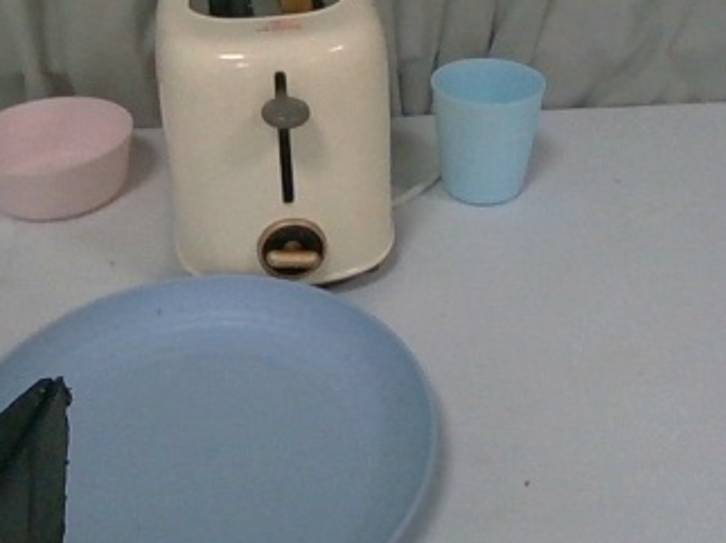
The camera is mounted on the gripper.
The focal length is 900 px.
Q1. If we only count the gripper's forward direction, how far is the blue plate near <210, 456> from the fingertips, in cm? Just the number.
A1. 23.1

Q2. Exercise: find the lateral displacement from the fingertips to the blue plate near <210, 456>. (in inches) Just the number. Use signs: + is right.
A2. -2.5

